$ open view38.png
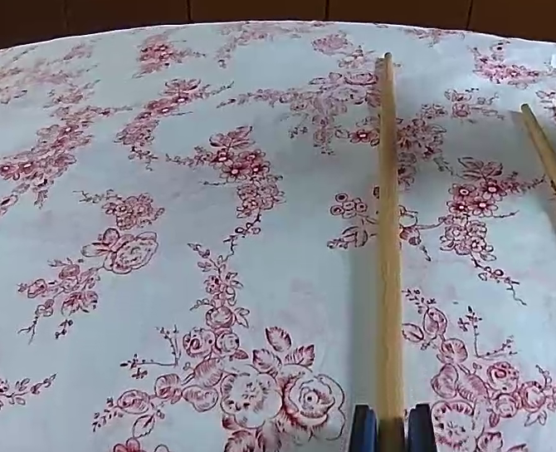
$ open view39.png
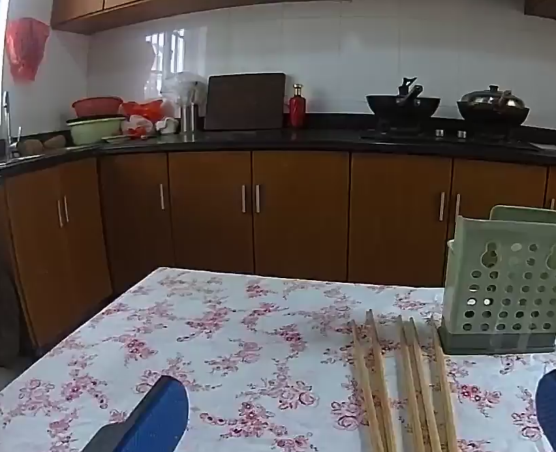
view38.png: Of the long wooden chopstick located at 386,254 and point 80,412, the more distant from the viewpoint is the long wooden chopstick located at 386,254.
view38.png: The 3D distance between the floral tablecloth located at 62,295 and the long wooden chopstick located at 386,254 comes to 108 mm.
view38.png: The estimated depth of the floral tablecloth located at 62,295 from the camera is 160 mm.
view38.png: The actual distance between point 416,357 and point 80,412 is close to 96 mm.
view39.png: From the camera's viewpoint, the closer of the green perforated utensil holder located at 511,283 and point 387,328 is the green perforated utensil holder located at 511,283.
